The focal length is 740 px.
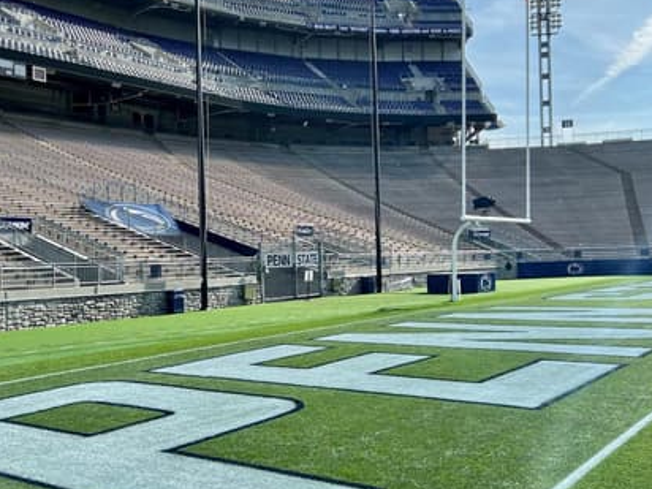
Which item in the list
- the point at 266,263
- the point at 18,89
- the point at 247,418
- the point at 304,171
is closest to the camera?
the point at 247,418

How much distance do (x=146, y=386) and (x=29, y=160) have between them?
23083mm

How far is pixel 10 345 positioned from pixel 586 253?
29.1 m

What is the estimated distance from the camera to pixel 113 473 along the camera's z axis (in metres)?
4.02

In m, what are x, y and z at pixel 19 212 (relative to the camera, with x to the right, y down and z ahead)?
(-9.01, -0.93, 21.50)

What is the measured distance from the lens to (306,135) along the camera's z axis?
4803 cm

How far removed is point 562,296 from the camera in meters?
18.1

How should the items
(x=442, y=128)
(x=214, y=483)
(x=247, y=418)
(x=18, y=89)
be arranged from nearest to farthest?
(x=214, y=483) → (x=247, y=418) → (x=18, y=89) → (x=442, y=128)

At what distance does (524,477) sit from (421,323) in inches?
323

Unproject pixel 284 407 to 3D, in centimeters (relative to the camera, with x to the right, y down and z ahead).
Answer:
(-32, 124, 558)

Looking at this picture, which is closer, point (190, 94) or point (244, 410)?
point (244, 410)

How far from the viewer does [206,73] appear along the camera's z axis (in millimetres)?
41060

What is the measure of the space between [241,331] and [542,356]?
17.1 feet

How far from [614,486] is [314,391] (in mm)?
2956

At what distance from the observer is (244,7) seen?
45285 mm

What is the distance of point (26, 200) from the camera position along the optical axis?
22.8 m

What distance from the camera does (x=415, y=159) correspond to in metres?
48.3

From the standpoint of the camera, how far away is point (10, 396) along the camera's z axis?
21.0 feet

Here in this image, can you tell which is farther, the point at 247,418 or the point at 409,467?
the point at 247,418

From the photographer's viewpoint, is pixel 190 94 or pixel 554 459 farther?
pixel 190 94

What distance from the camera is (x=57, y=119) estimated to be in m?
34.6

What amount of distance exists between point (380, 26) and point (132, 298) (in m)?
38.0

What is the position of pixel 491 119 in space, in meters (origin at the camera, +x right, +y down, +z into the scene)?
(10.99, -8.31, 49.29)
